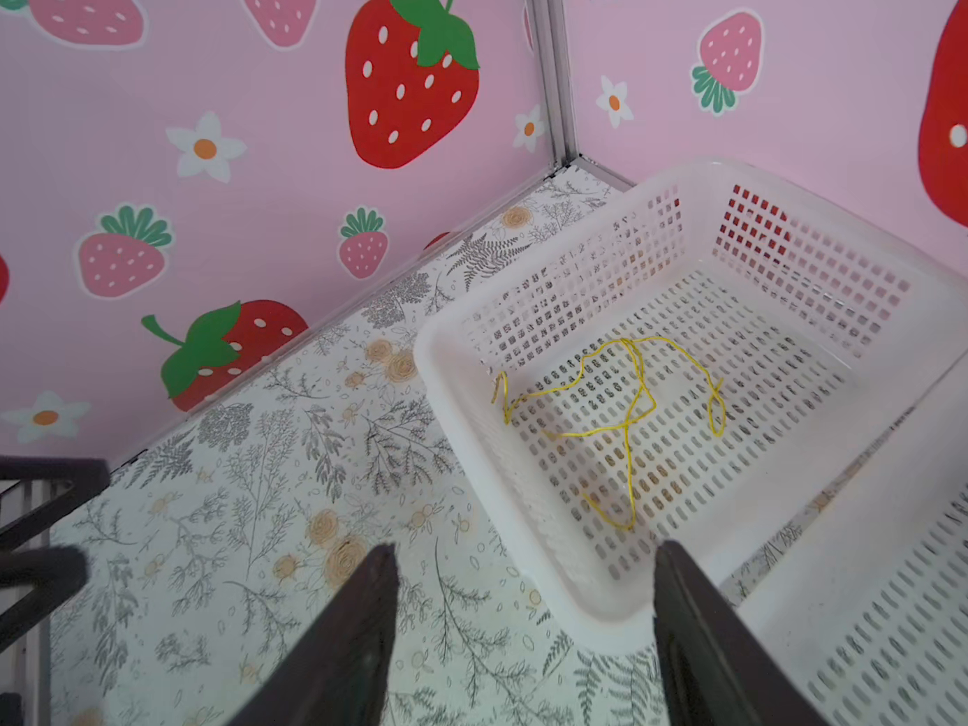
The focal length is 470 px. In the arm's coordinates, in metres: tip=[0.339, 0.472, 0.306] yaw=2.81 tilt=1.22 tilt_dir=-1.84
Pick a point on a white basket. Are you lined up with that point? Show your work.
White basket: pixel (830, 322)
Where the gripper would land, going straight down: (596, 708)
Offset right in the picture: about 0.234 m
Offset up in the picture: about 0.239 m
Picture right, in the arm's axes = (cos(yaw), sin(yaw)) = (cos(2.81), sin(2.81)) = (-0.946, 0.326)
Picture up, in the arm's axes = (-sin(yaw), cos(yaw)) = (-0.326, -0.946)
Move = offset right * picture right + offset up * picture up = 0.234 * (-0.946, 0.326) + 0.239 * (-0.326, -0.946) = (-0.299, -0.150) m
New position = tip + move = (0.339, 0.472) + (-0.299, -0.150) = (0.040, 0.322) m
Distance to move = sqrt((-0.299)^2 + (-0.150)^2) = 0.335 m
Lined up (within 0.02 m)? 0.335 >= 0.02, so no
